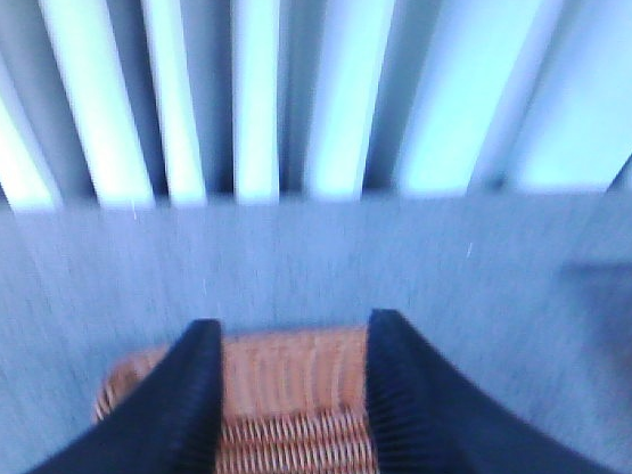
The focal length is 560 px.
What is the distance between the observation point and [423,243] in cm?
60.1

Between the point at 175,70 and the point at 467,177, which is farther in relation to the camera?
the point at 467,177

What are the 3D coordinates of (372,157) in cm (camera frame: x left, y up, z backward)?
(-6.4, 8.9, -62.6)

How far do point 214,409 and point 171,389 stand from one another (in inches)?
0.62

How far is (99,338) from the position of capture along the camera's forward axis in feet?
1.640

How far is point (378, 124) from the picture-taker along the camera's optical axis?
1.928ft

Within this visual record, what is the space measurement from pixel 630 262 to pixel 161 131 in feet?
1.657

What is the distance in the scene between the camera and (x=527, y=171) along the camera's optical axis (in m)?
0.646

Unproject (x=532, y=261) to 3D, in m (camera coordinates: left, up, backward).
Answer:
(-0.228, -0.025, -0.596)

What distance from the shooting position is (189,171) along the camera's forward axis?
0.573 m

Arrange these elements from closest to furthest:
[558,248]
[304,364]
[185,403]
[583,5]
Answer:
[185,403], [304,364], [583,5], [558,248]

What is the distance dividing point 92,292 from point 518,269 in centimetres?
42.5

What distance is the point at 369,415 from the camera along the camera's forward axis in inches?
3.88

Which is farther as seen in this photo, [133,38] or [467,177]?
[467,177]

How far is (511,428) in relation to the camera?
6.5 centimetres

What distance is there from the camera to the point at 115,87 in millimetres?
488

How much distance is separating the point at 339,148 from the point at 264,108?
95mm

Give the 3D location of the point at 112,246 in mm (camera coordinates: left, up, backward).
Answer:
(205, -10, -563)

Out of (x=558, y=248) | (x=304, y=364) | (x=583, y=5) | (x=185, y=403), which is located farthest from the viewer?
(x=558, y=248)

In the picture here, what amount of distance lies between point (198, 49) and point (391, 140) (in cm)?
22.9

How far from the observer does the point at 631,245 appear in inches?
24.29
